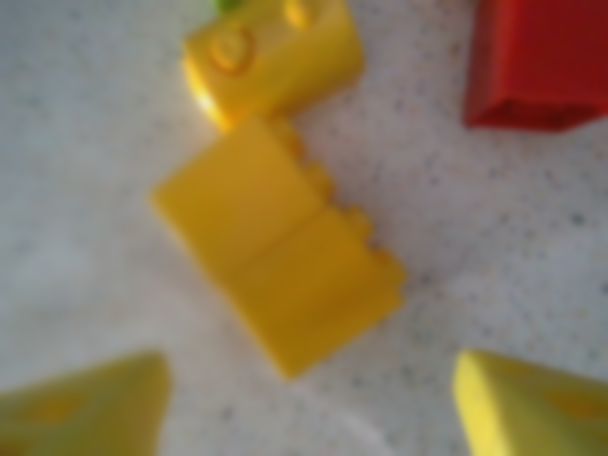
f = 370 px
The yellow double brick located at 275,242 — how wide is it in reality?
36 millimetres
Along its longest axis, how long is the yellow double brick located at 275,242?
62 millimetres
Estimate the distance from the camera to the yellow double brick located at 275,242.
98 millimetres
